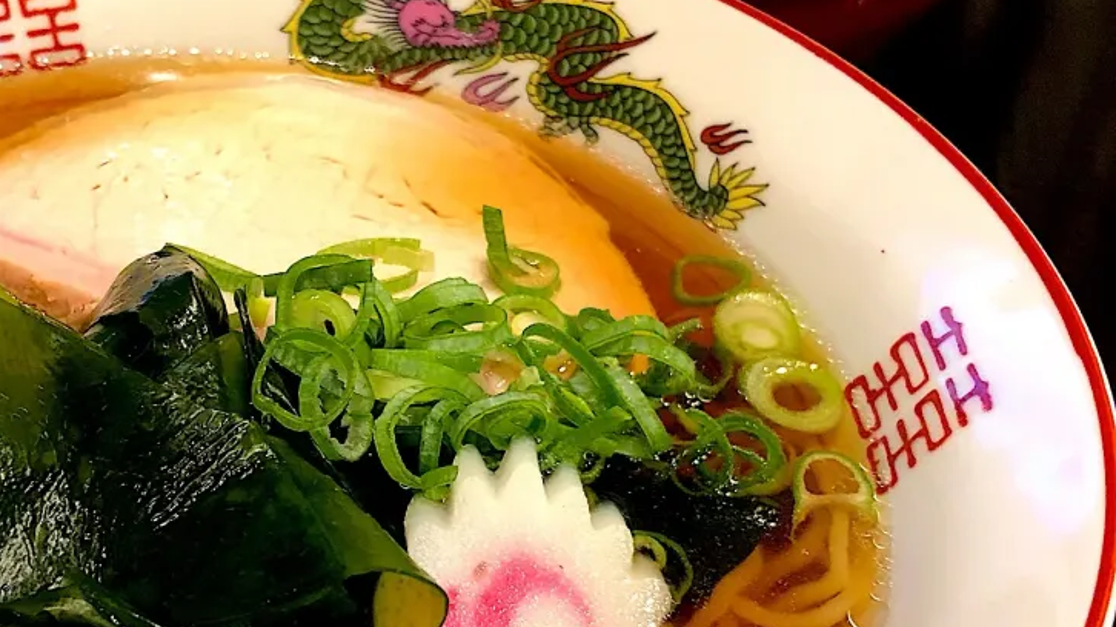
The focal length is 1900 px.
What is the depth value of the dark green seaweed piece @ (139, 490)?
Answer:
19.0 centimetres
Compute the norm of the vector from the dark green seaweed piece @ (139, 490) to the chashu pork slice @ (254, 189).
Answer:
7.2 centimetres
Compared with pixel (348, 618), is the sliced scallion @ (800, 378) farther from the camera?
Answer:
Yes
What's the depth to the chashu pork slice @ (254, 189)?
Answer:
25.2 centimetres
Where along the depth axis is pixel (690, 277), counting from the camera?
Answer:
25.1 centimetres
Distance from pixel (348, 618) to the sliced scallion @ (800, 378)?
Answer:
7.0 centimetres
the depth at pixel (60, 292)?
Answer:
24.5 centimetres
What is the distance between the camera and pixel (769, 457)?
Answer:
22.5 centimetres
